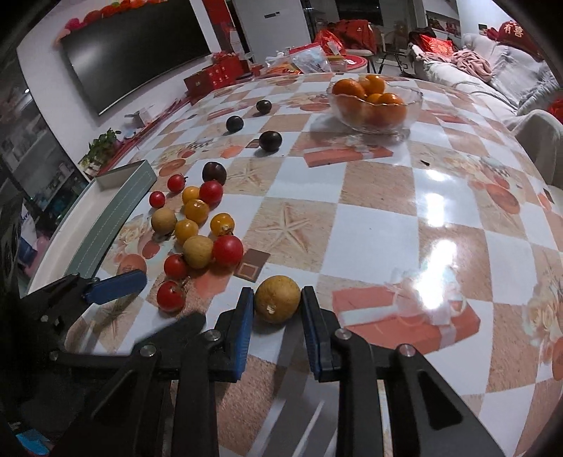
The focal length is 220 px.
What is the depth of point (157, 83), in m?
1.660
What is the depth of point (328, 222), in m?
0.158
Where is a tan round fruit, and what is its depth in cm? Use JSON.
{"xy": [278, 299], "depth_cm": 10.8}
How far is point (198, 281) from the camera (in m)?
0.156
